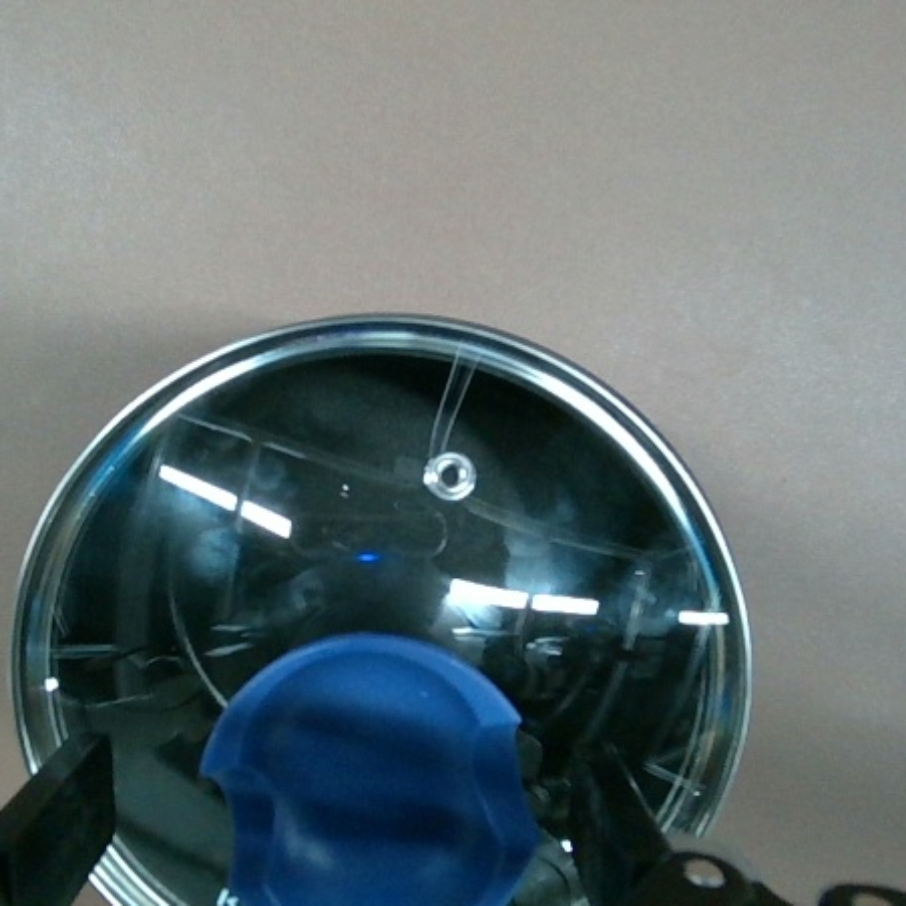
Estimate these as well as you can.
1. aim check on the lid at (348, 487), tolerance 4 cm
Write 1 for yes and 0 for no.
0
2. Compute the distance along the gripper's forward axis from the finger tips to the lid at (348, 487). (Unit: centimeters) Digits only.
3.5
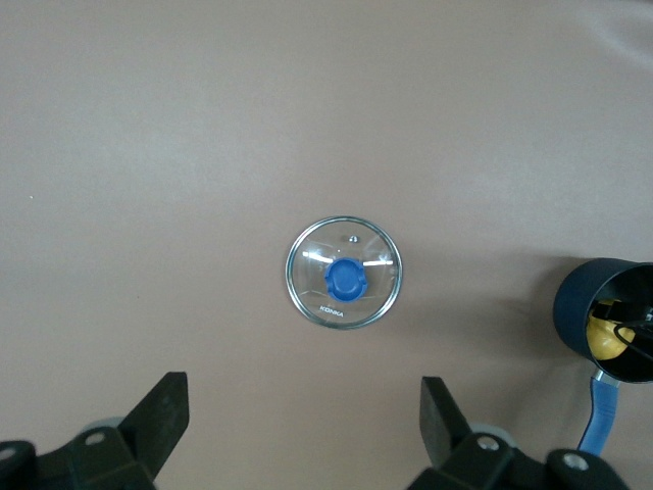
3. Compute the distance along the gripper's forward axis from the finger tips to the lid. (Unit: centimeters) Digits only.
37.6
